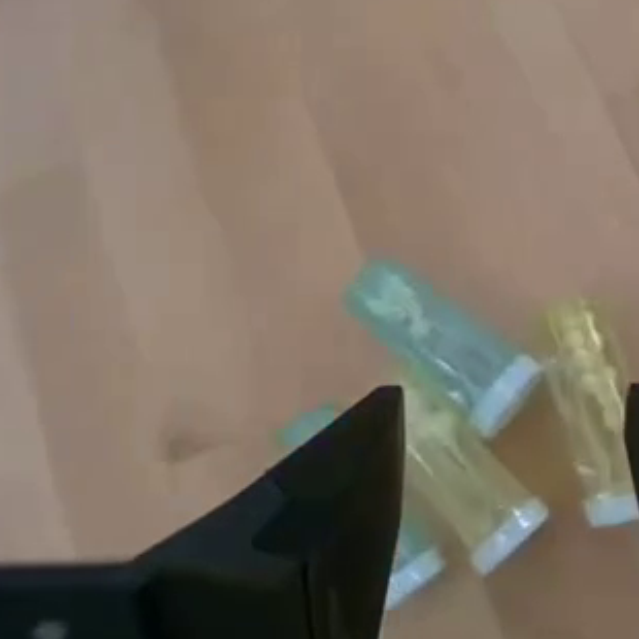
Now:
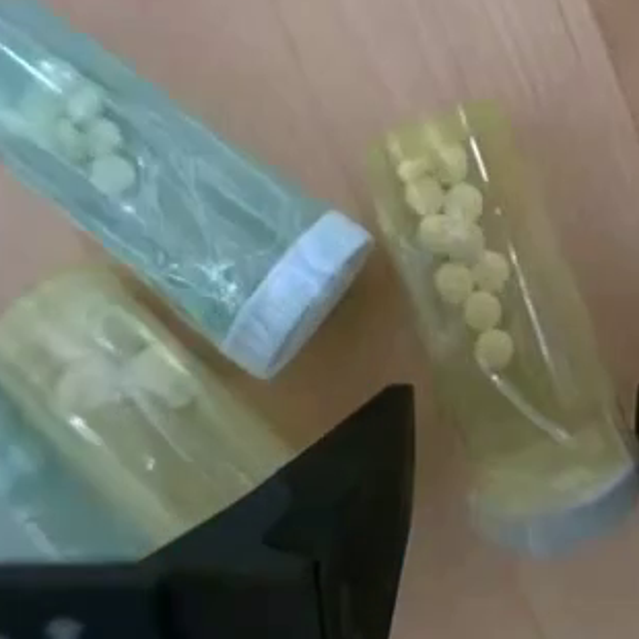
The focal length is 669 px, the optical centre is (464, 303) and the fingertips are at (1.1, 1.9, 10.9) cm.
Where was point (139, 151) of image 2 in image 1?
[431, 319]
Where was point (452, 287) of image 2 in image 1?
[589, 386]
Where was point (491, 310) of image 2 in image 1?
[609, 397]
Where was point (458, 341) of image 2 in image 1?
[594, 417]
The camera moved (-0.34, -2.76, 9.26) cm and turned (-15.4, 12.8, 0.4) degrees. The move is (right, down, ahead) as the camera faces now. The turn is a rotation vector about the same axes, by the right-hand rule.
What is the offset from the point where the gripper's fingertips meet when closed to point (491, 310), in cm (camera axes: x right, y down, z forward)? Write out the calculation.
In image 1: (609, 397)
Lens distortion: small
Corrected for the turn = (609, 397) rotated by (15.4, -12.8, -0.4) degrees = (456, 215)
Shift in y = 215 - 310 = -95 px
Pixels from centre = 215 - 303 = -88 px
Depth = (focal length * move down - pixels from centre * move ahead) / shift = (669 * (-2.76) - (-88) * 9.26) / (-95) = (-1846.44 - (-814.88)) / (-95) = -1031.56 / (-95) = 10.9 cm
Right of the camera = (x - centre x) * depth / focal length = (491 - 464) * 10.9 / 669 = 0.4 cm
Down from the camera = (y - centre y) * depth / focal length = (310 - 303) * 10.9 / 669 = 0.1 cm
Offset = (right, down, depth) - fingertips = (0.4, 0.1, 10.9) - (1.1, 1.9, 10.9) = (-0.7, -1.8, 0.0) cm
Between the fingers? maybe
